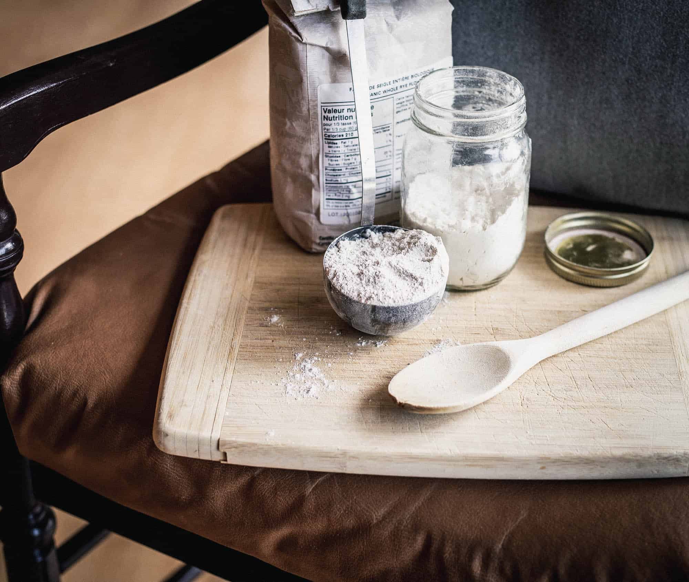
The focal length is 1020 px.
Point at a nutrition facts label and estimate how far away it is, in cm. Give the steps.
Location: (347, 145)
Edge pixels: (335, 223), (387, 79)
Apparent size = sqrt((387 - 335)**2 + (223 - 79)**2) = 153 px
Physical size ~ 9.9 cm
Depth = focal length * physical size / apparent size = 1020 * 9.9 / 153 = 66.0 cm
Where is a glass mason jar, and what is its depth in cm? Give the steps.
Location: (469, 170)
Edge pixels: (463, 66), (475, 287)
Apparent size = sqrt((475 - 463)**2 + (287 - 66)**2) = 221 px
Physical size ~ 13.9 cm
Depth = focal length * physical size / apparent size = 1020 * 13.9 / 221 = 64.2 cm
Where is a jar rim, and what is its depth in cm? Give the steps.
Location: (469, 114)
Edge pixels: (414, 92), (524, 96)
Apparent size = sqrt((524 - 414)**2 + (96 - 92)**2) = 110 px
Physical size ~ 6.7 cm
Depth = focal length * physical size / apparent size = 1020 * 6.7 / 110 = 62.1 cm
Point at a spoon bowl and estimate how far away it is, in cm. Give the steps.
Location: (461, 382)
Edge pixels: (392, 395), (517, 360)
Apparent size = sqrt((517 - 392)**2 + (395 - 360)**2) = 130 px
Physical size ~ 7.4 cm
Depth = focal length * physical size / apparent size = 1020 * 7.4 / 130 = 58.1 cm
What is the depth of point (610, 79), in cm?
68.7
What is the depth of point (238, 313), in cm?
64.3
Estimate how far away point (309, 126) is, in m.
0.643
